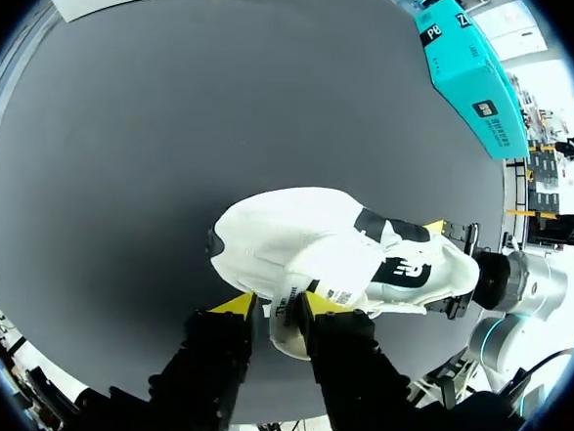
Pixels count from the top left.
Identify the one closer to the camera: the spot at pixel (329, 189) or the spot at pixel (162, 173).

The spot at pixel (162, 173).

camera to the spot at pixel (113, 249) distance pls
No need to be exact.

About 0.16 m.

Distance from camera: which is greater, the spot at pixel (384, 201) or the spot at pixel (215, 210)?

The spot at pixel (384, 201).

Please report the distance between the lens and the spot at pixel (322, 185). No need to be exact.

About 0.22 m.

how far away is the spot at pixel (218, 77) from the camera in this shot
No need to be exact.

About 0.18 m.

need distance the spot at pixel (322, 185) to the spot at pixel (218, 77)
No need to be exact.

About 0.16 m.

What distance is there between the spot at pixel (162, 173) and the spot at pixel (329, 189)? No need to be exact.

About 0.17 m.

